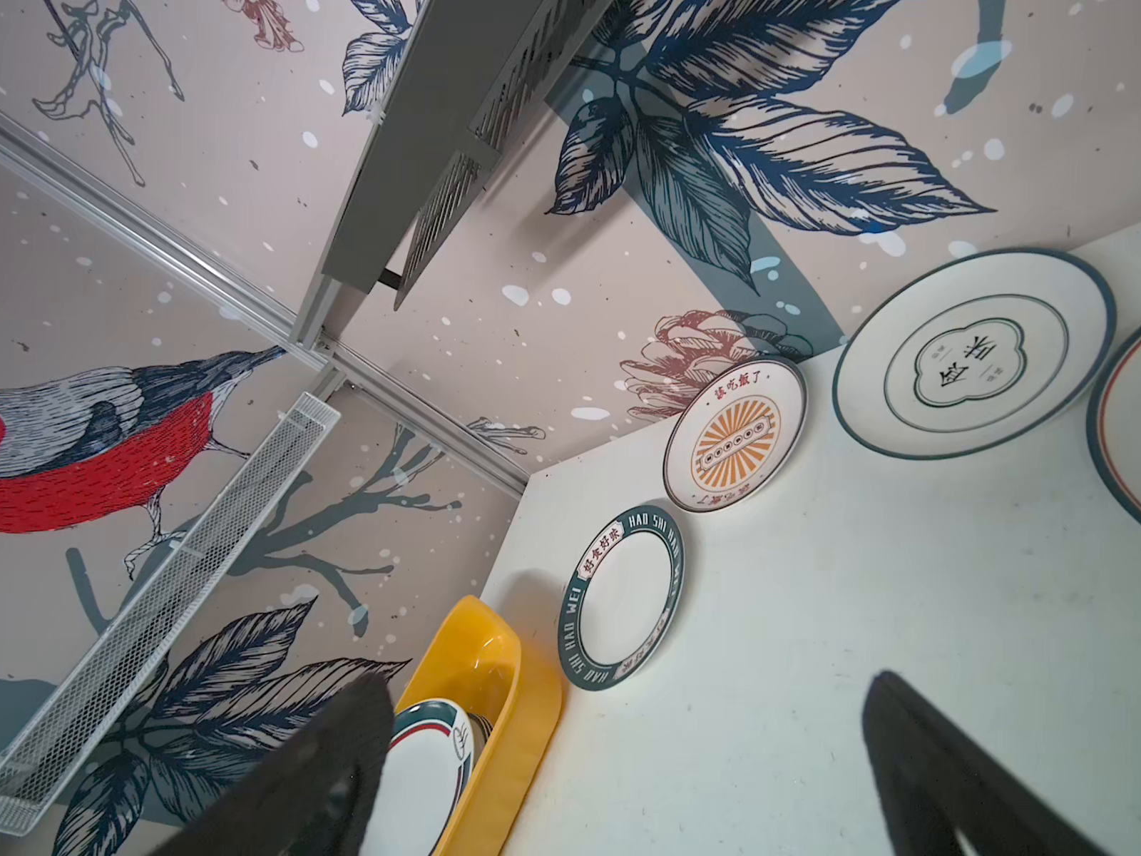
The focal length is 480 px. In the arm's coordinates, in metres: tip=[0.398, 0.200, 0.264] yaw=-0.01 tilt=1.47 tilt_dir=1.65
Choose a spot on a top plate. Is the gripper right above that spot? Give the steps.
Top plate: at (980, 349)
Going straight down, the gripper lands: below the picture
Gap right in the picture ≈ 0.144 m
Gap up in the picture ≈ 0.266 m
Picture right, in the arm's axes = (cos(yaw), sin(yaw)) = (cos(-0.01), sin(-0.01)) = (1.000, -0.010)
Picture up, in the arm's axes = (-sin(yaw), cos(yaw)) = (0.010, 1.000)
Move = gap right * picture right + gap up * picture up = 0.144 * (1.000, -0.010) + 0.266 * (0.010, 1.000) = (0.147, 0.265) m
New position = tip + move = (0.398, 0.200) + (0.147, 0.265) = (0.545, 0.465) m
Length of the move = sqrt(0.147^2 + 0.265^2) = 0.303 m
Lined up (within 0.02 m)? 0.303 >= 0.02, so no
